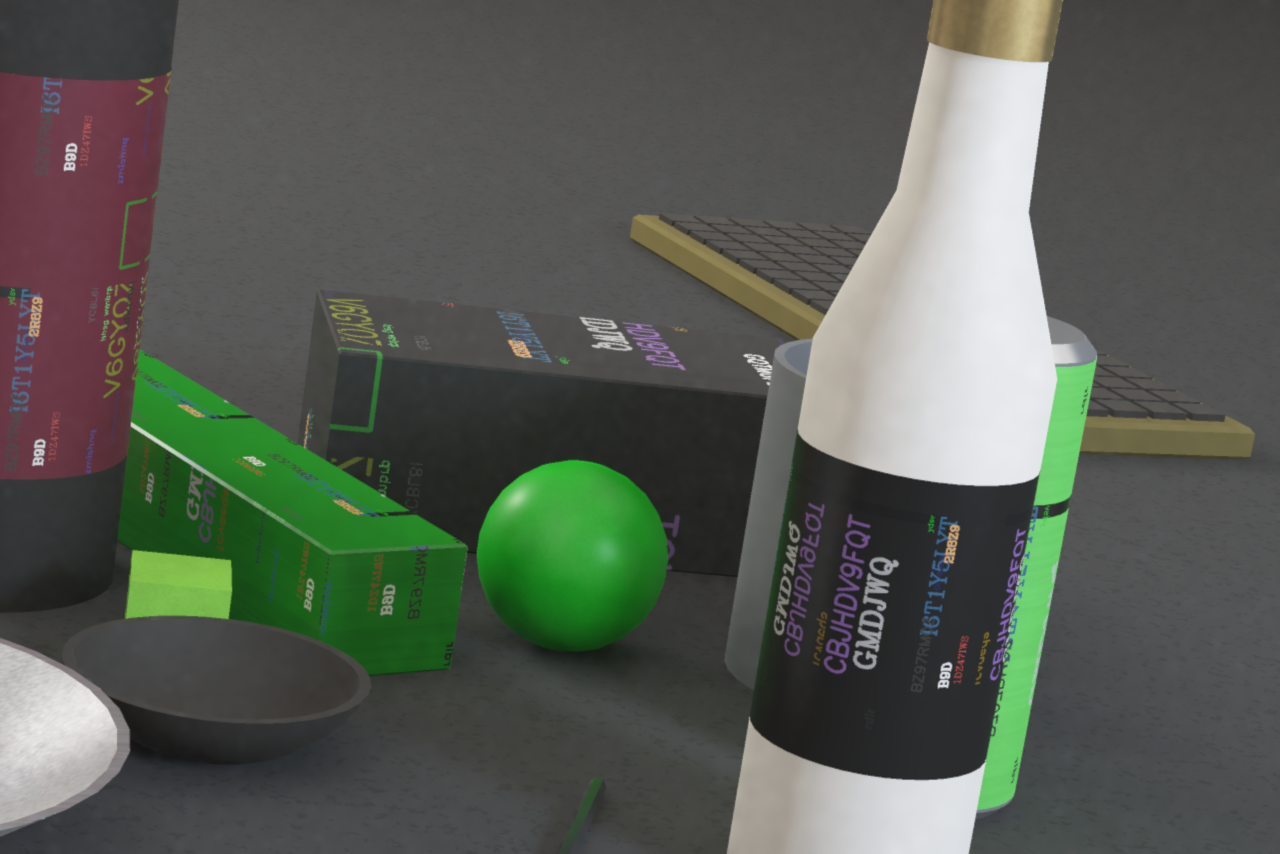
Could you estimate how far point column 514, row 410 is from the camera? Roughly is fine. approx. 1033 millimetres
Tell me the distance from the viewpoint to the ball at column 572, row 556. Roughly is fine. approx. 931 millimetres
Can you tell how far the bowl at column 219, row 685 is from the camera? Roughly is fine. approx. 873 millimetres
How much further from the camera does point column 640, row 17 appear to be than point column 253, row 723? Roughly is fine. approx. 1648 millimetres
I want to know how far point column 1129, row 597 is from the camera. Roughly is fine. approx. 1110 millimetres
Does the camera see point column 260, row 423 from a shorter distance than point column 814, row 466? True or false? false
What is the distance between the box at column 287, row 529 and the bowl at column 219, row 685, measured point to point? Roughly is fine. approx. 59 millimetres
